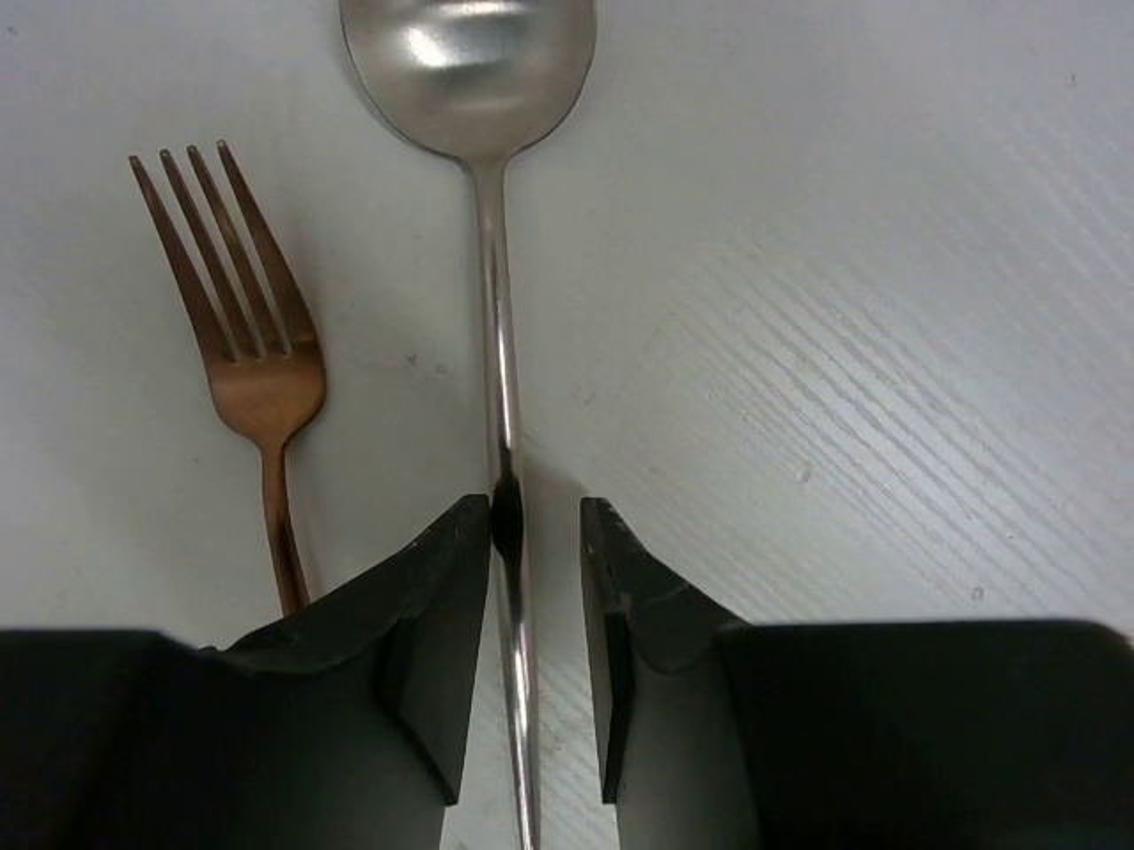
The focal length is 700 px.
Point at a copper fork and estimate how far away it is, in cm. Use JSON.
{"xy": [266, 372], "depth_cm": 14.9}
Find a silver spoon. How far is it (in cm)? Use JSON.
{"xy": [473, 78], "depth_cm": 13.6}
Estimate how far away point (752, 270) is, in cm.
14.9
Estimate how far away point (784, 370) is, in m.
0.152
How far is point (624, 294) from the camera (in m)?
0.150
